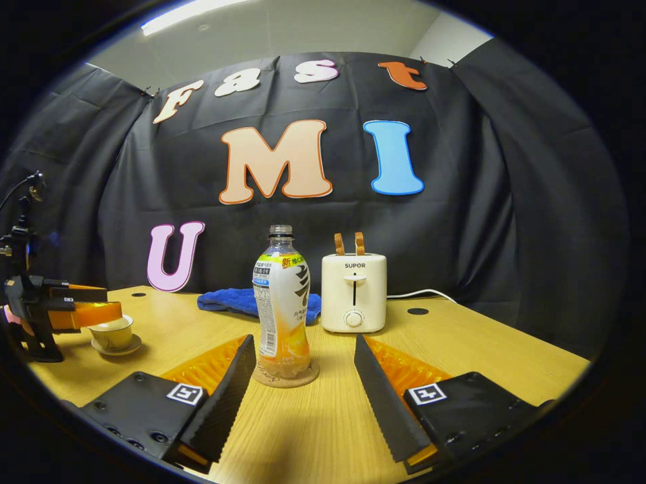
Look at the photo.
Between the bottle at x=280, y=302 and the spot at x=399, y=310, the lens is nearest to the bottle at x=280, y=302.
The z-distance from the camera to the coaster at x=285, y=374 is 21.6 cm.
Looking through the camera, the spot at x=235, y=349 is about 11.3 cm away.
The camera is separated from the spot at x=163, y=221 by 73.5 cm.
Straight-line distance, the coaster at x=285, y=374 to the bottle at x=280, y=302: 11.6 cm.
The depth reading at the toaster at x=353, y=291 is 38.3 cm.
